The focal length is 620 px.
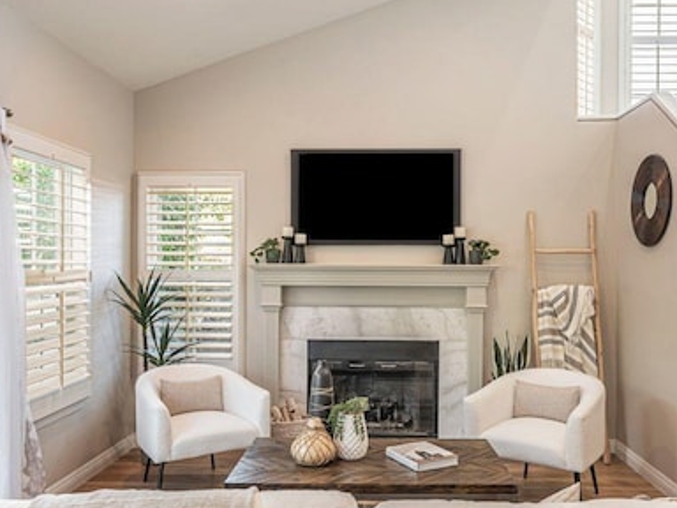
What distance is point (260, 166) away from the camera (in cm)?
495

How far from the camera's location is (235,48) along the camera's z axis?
4831 mm

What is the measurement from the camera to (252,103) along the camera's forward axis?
4.95m

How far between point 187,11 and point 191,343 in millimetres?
2418

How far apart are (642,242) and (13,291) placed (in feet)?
12.5

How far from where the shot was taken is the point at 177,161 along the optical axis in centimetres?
500

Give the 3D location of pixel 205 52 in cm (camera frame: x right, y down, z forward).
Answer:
(-98, -150, 471)

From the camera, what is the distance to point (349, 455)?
9.57 ft

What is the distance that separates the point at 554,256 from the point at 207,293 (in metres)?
2.75

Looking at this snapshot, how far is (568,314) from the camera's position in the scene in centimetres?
454

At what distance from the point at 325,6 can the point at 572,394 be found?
3214mm

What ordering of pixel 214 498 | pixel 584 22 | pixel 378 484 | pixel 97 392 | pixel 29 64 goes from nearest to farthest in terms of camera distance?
pixel 214 498 < pixel 378 484 < pixel 29 64 < pixel 97 392 < pixel 584 22

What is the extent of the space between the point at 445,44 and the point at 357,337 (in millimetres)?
2392

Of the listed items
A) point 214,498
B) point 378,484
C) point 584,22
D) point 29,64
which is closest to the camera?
point 214,498

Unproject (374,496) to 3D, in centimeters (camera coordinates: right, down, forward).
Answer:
(16, 106, 267)

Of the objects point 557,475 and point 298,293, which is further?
point 298,293

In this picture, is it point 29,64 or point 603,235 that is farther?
point 603,235

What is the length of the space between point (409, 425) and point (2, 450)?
286cm

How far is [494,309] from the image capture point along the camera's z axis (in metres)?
4.79

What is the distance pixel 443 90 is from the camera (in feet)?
15.9

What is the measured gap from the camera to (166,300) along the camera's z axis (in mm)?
4880

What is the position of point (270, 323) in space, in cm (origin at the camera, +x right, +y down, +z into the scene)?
(-52, 55, 485)

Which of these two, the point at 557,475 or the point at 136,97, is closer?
the point at 557,475
